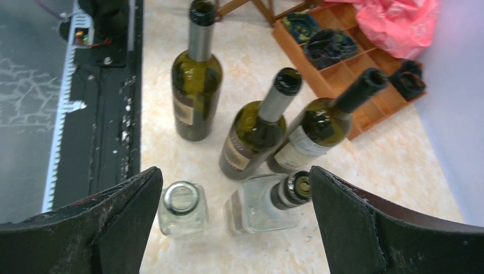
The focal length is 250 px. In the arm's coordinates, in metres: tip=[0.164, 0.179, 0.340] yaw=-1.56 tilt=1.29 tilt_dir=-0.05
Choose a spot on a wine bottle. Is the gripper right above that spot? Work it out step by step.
Wine bottle: pixel (197, 68)
Going straight down, the gripper lands at: (195, 221)
Offset right in the picture ≈ -0.026 m
Offset up in the picture ≈ 0.169 m
Picture right, in the arm's axes = (cos(yaw), sin(yaw)) = (cos(-1.56), sin(-1.56)) = (0.011, -1.000)
Picture up, in the arm's axes = (-sin(yaw), cos(yaw)) = (1.000, 0.011)
Move = offset right × picture right + offset up × picture up = -0.026 × (0.011, -1.000) + 0.169 × (1.000, 0.011) = (0.169, 0.028) m
Target = tip + move = (0.164, 0.179) + (0.169, 0.028) = (0.333, 0.207) m
Length of the move = √(0.169² + 0.028²) = 0.171 m
Lined up (within 0.02 m)? 0.171 ≥ 0.02, so no
